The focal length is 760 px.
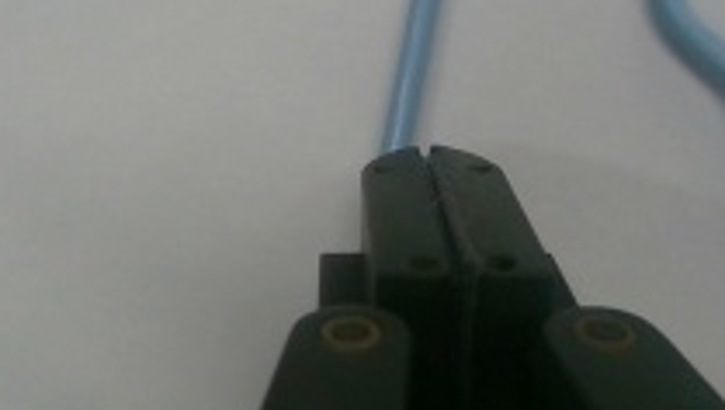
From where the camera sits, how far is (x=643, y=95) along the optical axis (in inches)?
4.24

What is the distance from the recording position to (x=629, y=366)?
0.063m

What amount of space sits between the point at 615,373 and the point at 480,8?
0.070 metres

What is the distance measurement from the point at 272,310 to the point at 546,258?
0.052 m

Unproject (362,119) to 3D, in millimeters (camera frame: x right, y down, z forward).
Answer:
(0, -13, 117)

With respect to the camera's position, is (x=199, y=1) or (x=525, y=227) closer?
(x=525, y=227)

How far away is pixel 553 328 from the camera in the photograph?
6.8 centimetres

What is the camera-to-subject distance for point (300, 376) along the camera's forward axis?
6.3 cm

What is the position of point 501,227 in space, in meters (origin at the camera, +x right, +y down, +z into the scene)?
(0.014, 0.002, 0.078)

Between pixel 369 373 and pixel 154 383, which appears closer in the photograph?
pixel 369 373

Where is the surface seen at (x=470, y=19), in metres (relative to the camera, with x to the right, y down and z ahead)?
(0.017, -0.029, 0.116)

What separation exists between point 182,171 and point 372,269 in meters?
0.058

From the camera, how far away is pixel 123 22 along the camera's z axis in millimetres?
130

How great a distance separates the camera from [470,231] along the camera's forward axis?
3.05 inches

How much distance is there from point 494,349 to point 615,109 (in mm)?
51

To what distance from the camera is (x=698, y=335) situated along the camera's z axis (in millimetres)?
100

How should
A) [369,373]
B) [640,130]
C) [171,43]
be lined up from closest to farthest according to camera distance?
[369,373] < [640,130] < [171,43]

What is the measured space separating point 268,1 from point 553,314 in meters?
0.077

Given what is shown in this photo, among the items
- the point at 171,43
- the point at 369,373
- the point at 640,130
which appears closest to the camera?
the point at 369,373

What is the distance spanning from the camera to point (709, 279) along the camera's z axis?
0.331 feet

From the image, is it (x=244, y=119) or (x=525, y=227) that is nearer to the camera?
(x=525, y=227)

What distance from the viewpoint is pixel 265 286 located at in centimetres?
11.4

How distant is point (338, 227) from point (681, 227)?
0.048m
